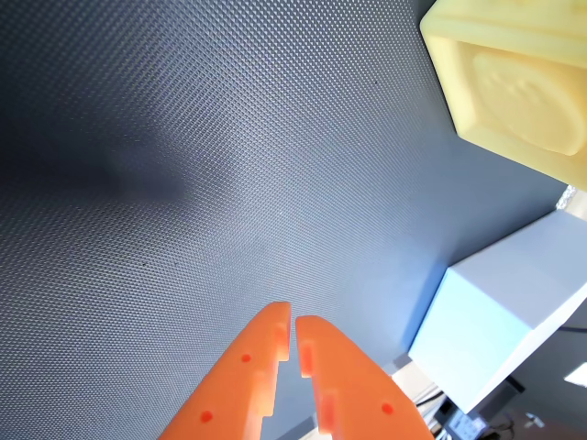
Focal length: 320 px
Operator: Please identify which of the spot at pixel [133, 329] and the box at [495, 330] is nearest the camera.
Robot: Pretty sure it's the spot at pixel [133, 329].
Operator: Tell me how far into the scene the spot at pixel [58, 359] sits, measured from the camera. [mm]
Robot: Roughly 160 mm.
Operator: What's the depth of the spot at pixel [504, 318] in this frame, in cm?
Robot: I'd estimate 30.5 cm.
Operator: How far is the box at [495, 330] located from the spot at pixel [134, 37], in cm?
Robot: They're about 37.3 cm apart.
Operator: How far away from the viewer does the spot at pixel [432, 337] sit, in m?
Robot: Looks like 0.406 m.
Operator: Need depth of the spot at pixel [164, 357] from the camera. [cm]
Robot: 19.7 cm from the camera.
